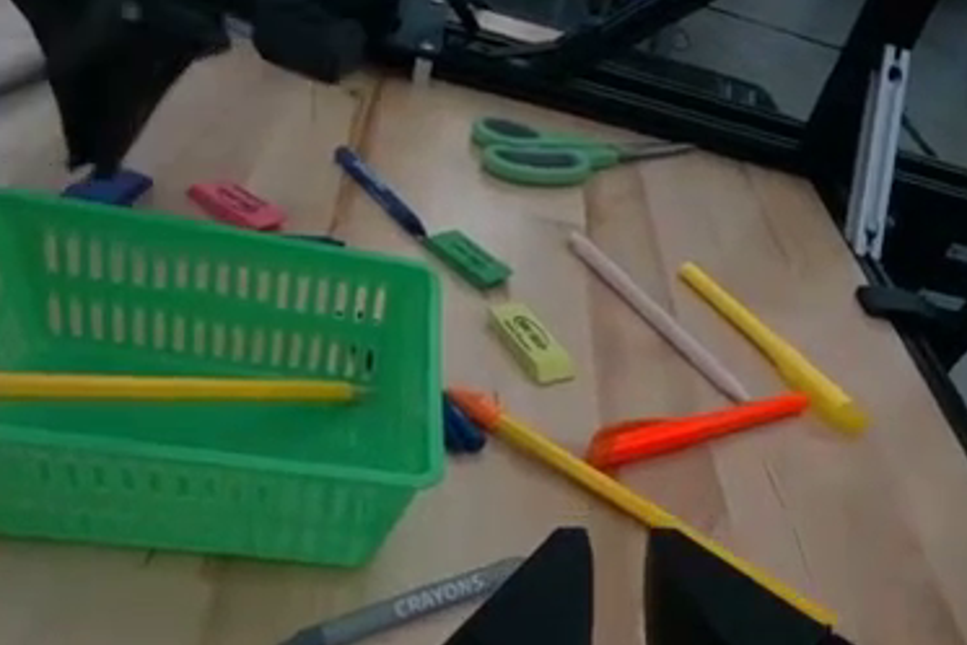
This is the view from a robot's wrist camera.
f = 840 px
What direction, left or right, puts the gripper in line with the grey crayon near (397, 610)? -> left
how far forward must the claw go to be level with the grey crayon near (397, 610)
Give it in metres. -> 0.130 m
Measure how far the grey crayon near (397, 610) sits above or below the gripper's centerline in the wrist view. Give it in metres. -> 0.087 m down
